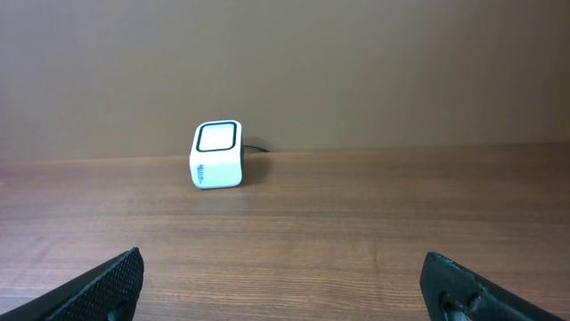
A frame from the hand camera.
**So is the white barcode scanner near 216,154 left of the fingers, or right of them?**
From the hand's current position, the white barcode scanner near 216,154 is to the left.

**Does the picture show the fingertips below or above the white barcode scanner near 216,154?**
The fingertips appear below the white barcode scanner near 216,154 in the picture.

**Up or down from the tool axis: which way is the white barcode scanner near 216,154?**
In the gripper's own frame, the vertical direction toward the white barcode scanner near 216,154 is down.

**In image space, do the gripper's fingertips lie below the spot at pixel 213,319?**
No.

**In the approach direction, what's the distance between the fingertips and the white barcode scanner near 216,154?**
The fingertips would draw even with the white barcode scanner near 216,154 after a forward move of 15.3 inches.

